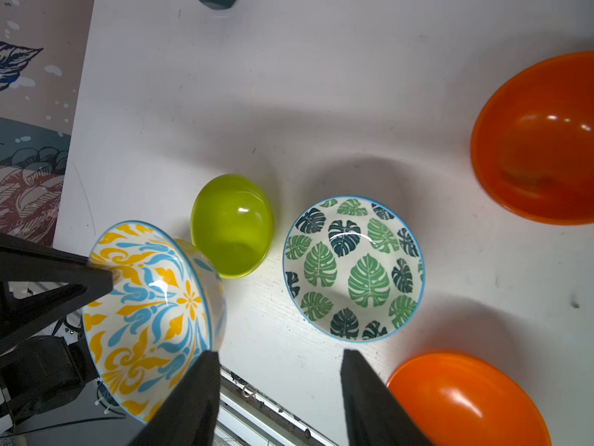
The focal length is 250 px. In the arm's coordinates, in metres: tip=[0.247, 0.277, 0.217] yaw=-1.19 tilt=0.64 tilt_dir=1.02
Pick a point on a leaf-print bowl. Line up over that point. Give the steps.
Leaf-print bowl: pixel (353, 267)
Where the gripper would land: (349, 280)
Offset right in the image ~ 0.004 m
Offset up in the image ~ 0.013 m
Image right, in the arm's axes = (cos(yaw), sin(yaw)) = (cos(-1.19), sin(-1.19)) = (0.372, -0.928)
Image up, in the arm's axes = (-sin(yaw), cos(yaw)) = (0.928, 0.372)
Move = offset right * image right + offset up * image up = 0.004 * (0.372, -0.928) + 0.013 * (0.928, 0.372) = (0.014, 0.001) m
New position = tip + move = (0.247, 0.277) + (0.014, 0.001) = (0.261, 0.278) m
Length of the move = sqrt(0.014**2 + 0.001**2) = 0.014 m
Lined up before moving (within 0.02 m)? 0.014 < 0.02, so yes
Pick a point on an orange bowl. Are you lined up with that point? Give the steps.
Orange bowl: pixel (554, 138)
Where the gripper would land: (349, 280)
Offset right in the image ~ 0.166 m
Offset up in the image ~ 0.122 m
Image right, in the arm's axes = (cos(yaw), sin(yaw)) = (cos(-1.19), sin(-1.19)) = (0.372, -0.928)
Image up, in the arm's axes = (-sin(yaw), cos(yaw)) = (0.928, 0.372)
Move = offset right * image right + offset up * image up = 0.166 * (0.372, -0.928) + 0.122 * (0.928, 0.372) = (0.175, -0.109) m
New position = tip + move = (0.247, 0.277) + (0.175, -0.109) = (0.422, 0.168) m
Length of the move = sqrt(0.175**2 + (-0.109)**2) = 0.206 m
Lined up (within 0.02 m)? 0.206 >= 0.02, so no
